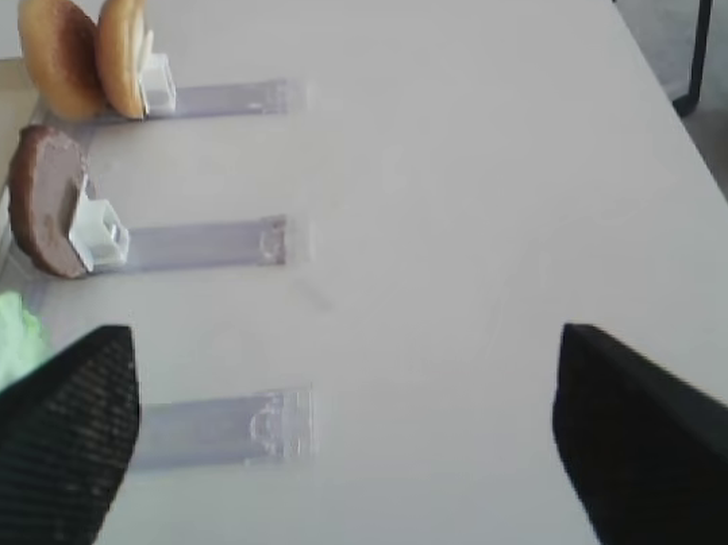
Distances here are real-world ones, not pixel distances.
Q: distance between point (112, 410) and point (49, 251)? Answer: roughly 279 millimeters
Work out how far point (674, 3) is from the camera's viewpoint. Answer: roughly 1977 millimeters
Judging from the image, how far is point (197, 138) from point (674, 3)? Answer: roughly 1962 millimeters
I'd like the distance from the camera to point (197, 138). Answer: roughly 486 millimeters
how far away is point (322, 70) from the camera in this shot Answer: roughly 532 millimeters
depth from camera for point (68, 263) Answer: roughly 377 millimeters
is point (646, 145) further away than 320 millimeters from cam
(yes/no) Answer: yes
Which is the far one, point (49, 251) or point (112, 410)? Answer: point (49, 251)
